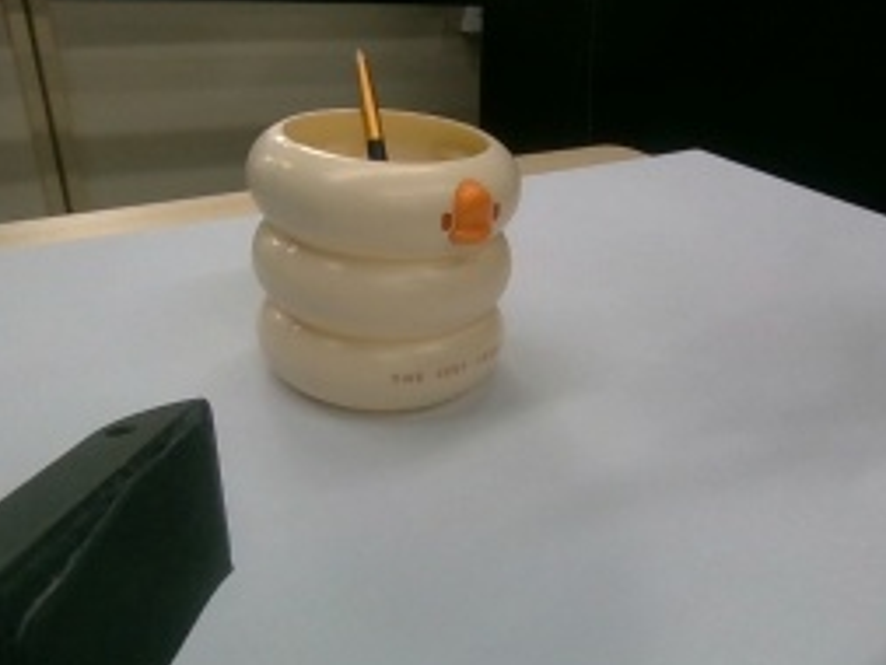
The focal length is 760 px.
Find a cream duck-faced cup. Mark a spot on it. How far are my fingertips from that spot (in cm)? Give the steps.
Where the fingertips would meet: at (576, 425), depth: about 11.4 cm
Cream duck-faced cup: at (379, 239), depth: about 25.8 cm
Forward = object depth - fingertip depth = 25.8 - 11.4 = 14.4 cm
Right of the fingertips: about -5.4 cm
Down from the fingertips: about -5.3 cm
Total distance = sqrt(forward^2 + right^2 + down^2) = sqrt(14.4^2 + (-5.4)^2 + (-5.3)^2) = 16.3 cm
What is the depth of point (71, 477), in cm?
6.8
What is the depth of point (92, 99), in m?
1.345
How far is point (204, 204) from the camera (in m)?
0.535
